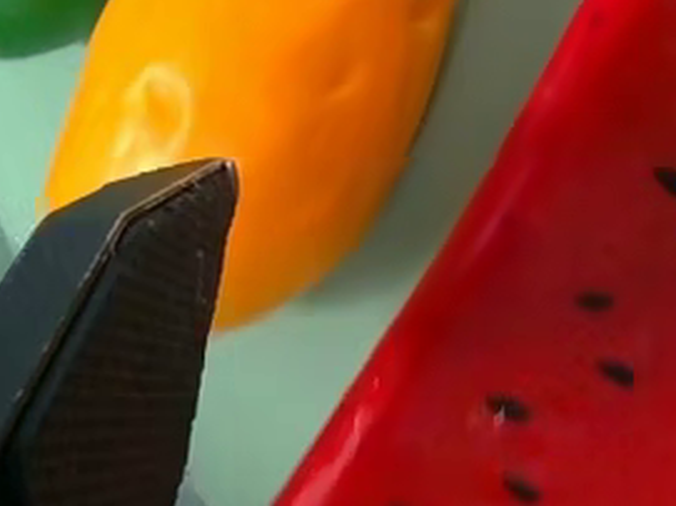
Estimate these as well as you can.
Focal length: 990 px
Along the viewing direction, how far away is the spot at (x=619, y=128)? 11.1 cm or so.
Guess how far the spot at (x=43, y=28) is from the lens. Looks like 23.9 cm.
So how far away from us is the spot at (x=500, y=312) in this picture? Looks like 11.6 cm.
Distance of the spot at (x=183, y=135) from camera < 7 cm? No
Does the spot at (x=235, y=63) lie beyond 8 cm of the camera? Yes
